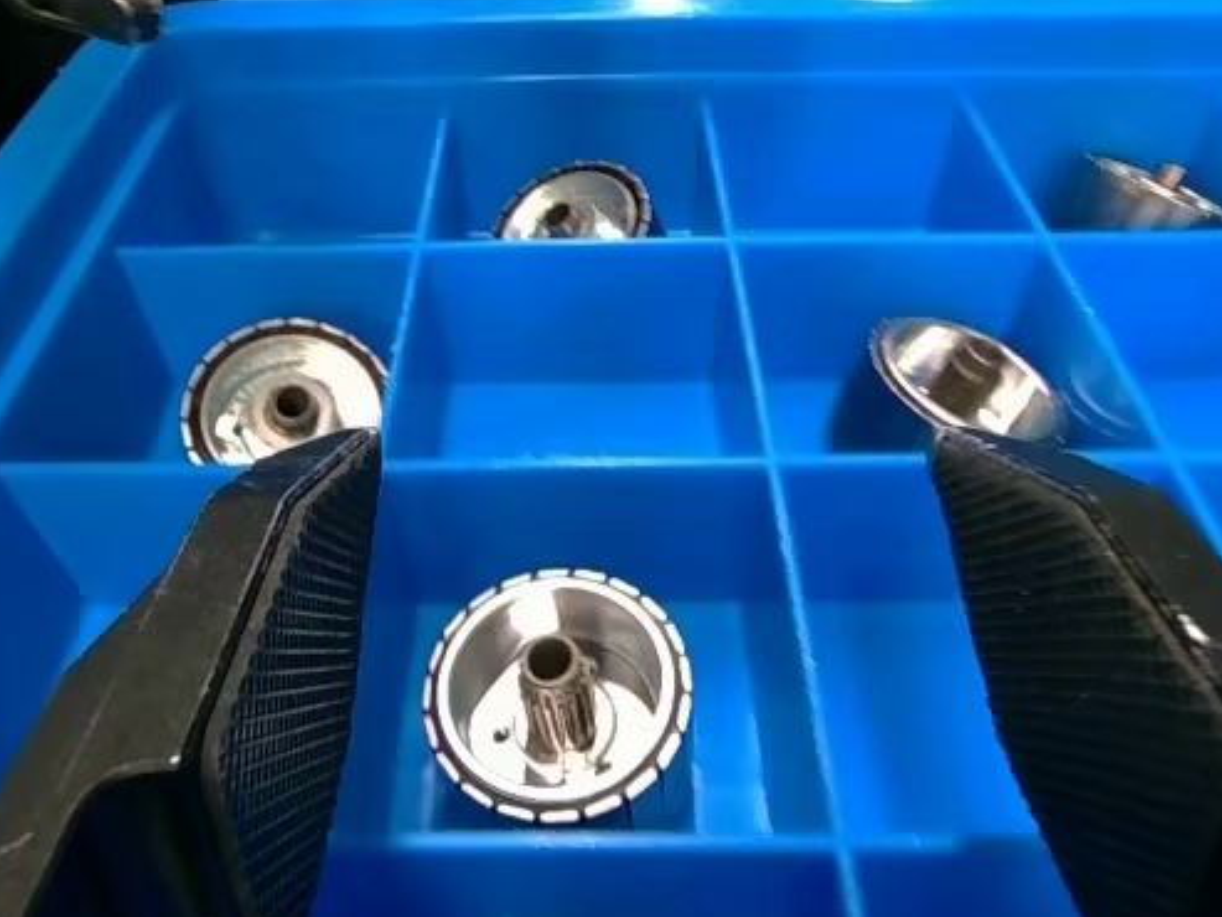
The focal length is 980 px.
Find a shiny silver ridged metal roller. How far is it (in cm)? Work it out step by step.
Position in the image: (558, 685)
Edges: (422, 697), (690, 697)
Size in pixels = 690 - 422 = 268 px
True size: about 3.4 cm
Distance = focal length * true size / size in pixels = 980 * 3.4 / 268 = 12.4 cm
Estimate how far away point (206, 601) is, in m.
0.069
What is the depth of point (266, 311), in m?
0.169
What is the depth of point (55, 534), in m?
0.136
